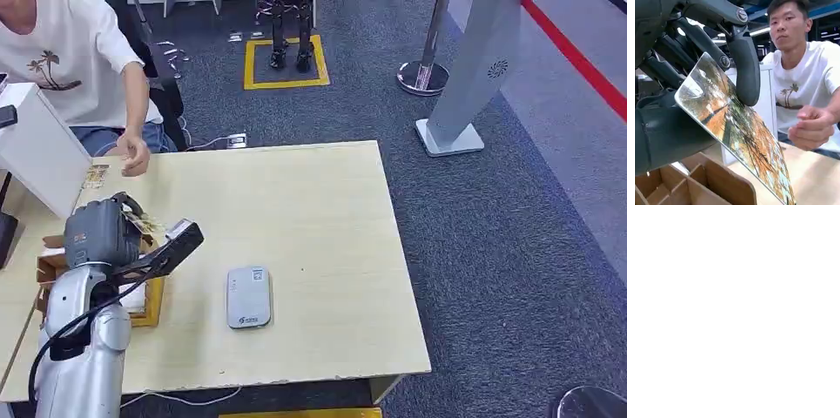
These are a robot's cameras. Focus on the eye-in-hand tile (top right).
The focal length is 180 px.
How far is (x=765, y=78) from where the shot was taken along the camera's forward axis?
1.757 feet

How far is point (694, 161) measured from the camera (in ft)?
0.855

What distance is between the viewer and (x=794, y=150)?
528mm

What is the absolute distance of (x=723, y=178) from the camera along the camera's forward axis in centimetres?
20.7
